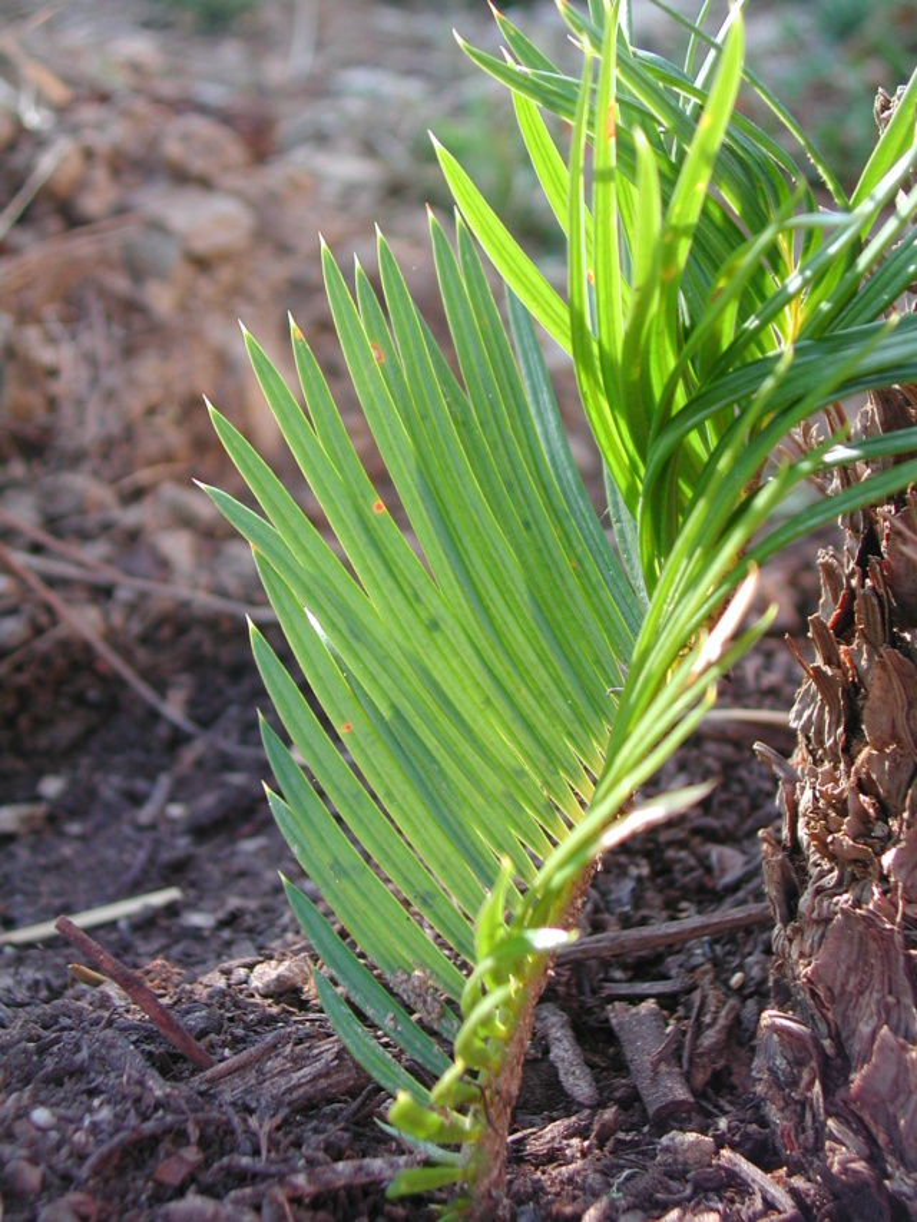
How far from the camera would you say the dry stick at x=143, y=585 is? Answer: 28.6 inches
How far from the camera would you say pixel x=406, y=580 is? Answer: 18.4 inches
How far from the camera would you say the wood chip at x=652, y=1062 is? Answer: 20.0 inches
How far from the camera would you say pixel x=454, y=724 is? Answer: 18.4 inches
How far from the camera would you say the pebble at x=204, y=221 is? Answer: 34.9 inches
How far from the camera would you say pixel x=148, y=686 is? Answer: 28.5 inches
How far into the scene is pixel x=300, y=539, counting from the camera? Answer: 18.3 inches
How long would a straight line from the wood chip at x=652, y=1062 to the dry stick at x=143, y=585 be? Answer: 12.7 inches
